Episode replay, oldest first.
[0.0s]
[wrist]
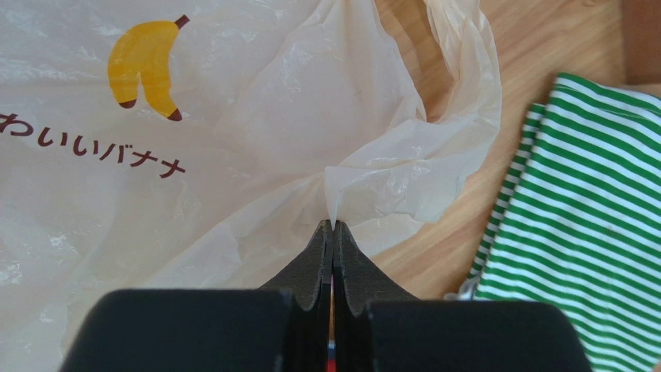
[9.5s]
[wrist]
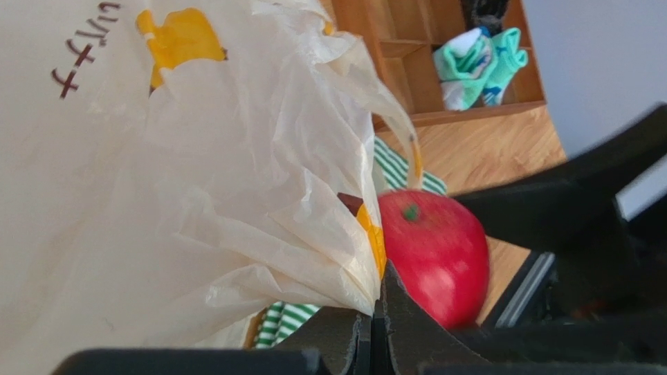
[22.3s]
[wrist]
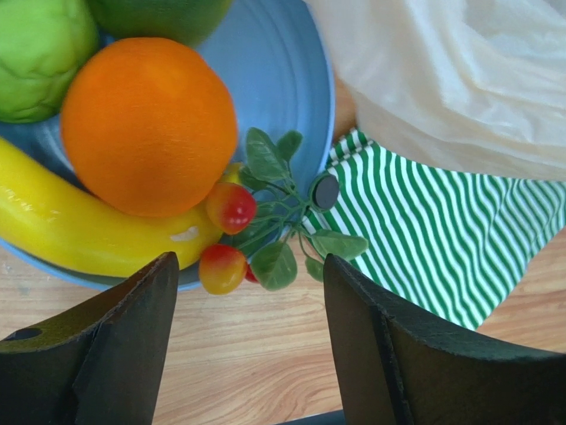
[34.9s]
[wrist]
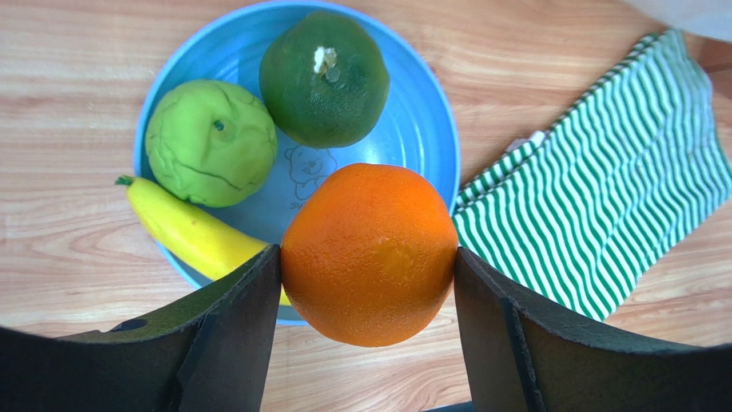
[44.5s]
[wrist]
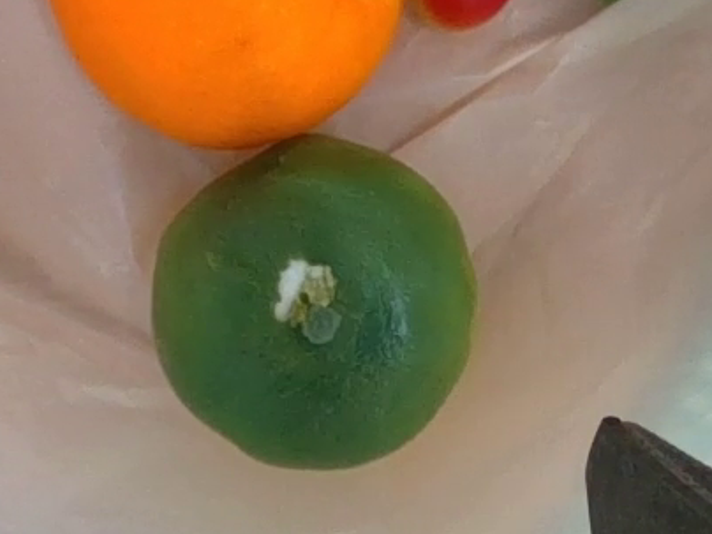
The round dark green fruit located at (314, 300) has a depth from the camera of 23 centimeters.
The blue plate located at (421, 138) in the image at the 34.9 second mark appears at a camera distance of 27 centimeters.
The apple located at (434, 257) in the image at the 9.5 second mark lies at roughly 19 centimeters from the camera.
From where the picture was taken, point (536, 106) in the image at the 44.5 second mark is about 29 centimeters away.
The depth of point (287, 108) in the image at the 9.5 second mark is 13 centimeters.
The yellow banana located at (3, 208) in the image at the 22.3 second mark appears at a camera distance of 14 centimeters.
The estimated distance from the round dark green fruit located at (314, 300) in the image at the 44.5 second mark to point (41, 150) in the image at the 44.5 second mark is 9 centimeters.
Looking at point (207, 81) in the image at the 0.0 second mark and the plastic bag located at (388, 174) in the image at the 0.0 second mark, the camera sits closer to the plastic bag located at (388, 174) in the image at the 0.0 second mark.
